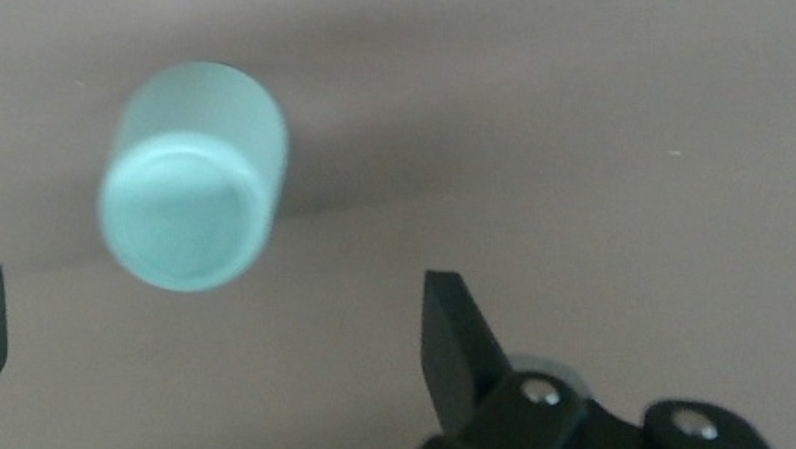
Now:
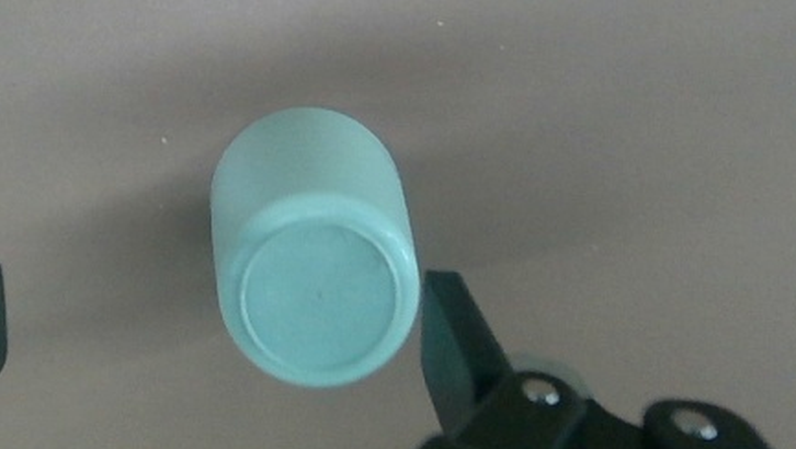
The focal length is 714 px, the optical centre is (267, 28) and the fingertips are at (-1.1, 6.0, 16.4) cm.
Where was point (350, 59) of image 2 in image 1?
[250, 24]
